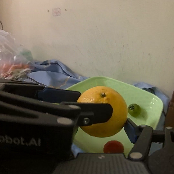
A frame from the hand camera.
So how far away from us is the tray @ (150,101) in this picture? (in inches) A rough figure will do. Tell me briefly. The tray @ (150,101) has a depth from the camera of 9 inches.
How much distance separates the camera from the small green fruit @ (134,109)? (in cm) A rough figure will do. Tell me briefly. The estimated depth of the small green fruit @ (134,109) from the camera is 22 centimeters.
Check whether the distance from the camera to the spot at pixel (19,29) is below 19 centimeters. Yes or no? no
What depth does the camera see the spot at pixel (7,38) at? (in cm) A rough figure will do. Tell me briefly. In camera coordinates, the spot at pixel (7,38) has a depth of 33 centimeters.
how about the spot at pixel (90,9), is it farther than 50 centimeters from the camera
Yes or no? no
